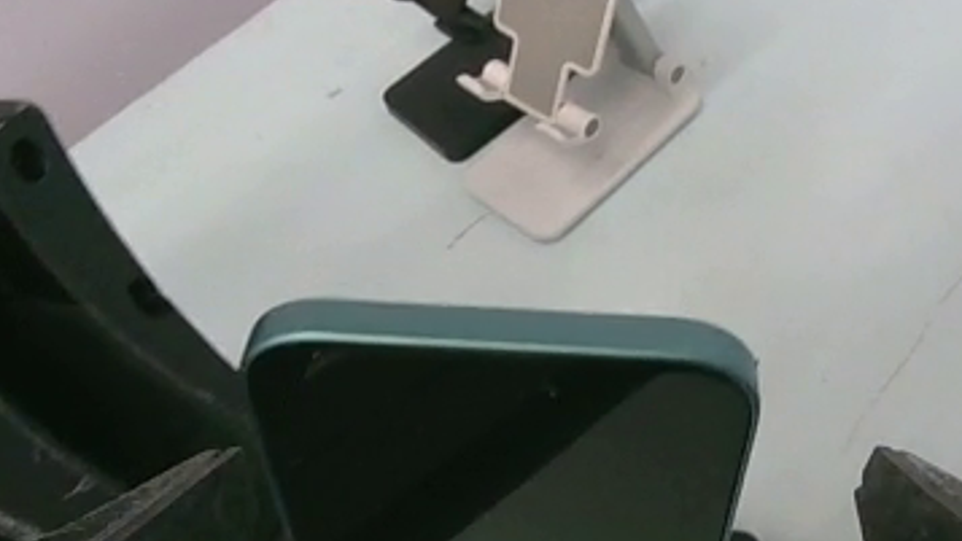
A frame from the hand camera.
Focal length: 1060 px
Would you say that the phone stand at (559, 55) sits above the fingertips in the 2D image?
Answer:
yes
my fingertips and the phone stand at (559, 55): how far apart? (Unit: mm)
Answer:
332
